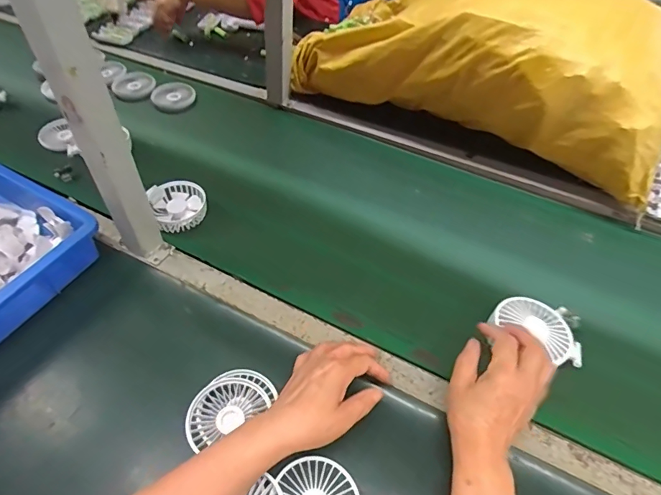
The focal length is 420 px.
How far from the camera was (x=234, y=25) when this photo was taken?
1.068m

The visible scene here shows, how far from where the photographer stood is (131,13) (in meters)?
1.041

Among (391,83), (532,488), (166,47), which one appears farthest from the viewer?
(166,47)

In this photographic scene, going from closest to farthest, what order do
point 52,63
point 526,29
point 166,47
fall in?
point 52,63, point 526,29, point 166,47

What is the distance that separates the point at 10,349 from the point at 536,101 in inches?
31.97

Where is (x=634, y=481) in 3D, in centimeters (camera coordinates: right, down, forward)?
(29.7, 23.1, 44.0)

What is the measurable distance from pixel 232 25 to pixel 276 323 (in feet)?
2.900

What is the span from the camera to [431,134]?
88.1 cm

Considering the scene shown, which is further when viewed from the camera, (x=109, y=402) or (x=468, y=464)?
(x=109, y=402)

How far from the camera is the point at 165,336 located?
51.4cm

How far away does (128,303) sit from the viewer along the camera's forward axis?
0.538 m

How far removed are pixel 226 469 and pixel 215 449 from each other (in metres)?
0.021

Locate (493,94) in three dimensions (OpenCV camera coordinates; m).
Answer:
(0.258, -0.246, 0.697)

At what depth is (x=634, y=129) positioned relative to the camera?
25.80 inches

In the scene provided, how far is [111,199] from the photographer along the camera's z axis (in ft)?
1.635

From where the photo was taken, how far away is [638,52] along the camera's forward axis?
66.8cm

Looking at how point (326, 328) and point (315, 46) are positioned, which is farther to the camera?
point (315, 46)

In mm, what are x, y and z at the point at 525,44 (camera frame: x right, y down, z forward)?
(293, -307, 662)

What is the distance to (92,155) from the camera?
0.438 m

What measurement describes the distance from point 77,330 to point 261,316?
0.237m

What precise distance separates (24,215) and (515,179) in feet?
2.606

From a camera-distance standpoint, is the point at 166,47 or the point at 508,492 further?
the point at 166,47

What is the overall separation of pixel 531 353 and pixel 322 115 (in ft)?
2.030
